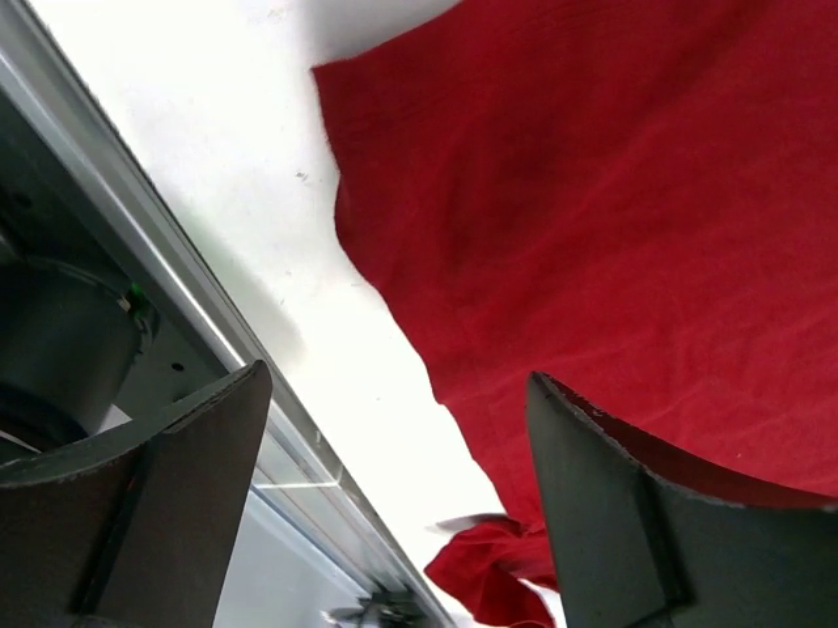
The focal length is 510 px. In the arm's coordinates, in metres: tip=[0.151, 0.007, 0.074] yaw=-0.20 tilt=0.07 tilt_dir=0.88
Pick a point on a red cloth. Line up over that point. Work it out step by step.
Red cloth: pixel (589, 195)
Going straight down, the gripper lands at: (398, 235)
Offset right in the image ≈ 0.070 m
Offset up in the image ≈ 0.016 m
Image right, in the arm's axes = (cos(yaw), sin(yaw)) = (cos(-0.20), sin(-0.20)) = (0.980, -0.199)
Image up, in the arm's axes = (-sin(yaw), cos(yaw)) = (0.199, 0.980)
Move = offset right * image right + offset up * image up = 0.070 * (0.980, -0.199) + 0.016 * (0.199, 0.980) = (0.072, 0.002) m
Target = tip + move = (0.151, 0.007) + (0.072, 0.002) = (0.223, 0.009) m
Distance to move = sqrt(0.072^2 + 0.002^2) = 0.072 m
Already lined up (within 0.02 m)? 0.072 >= 0.02, so no
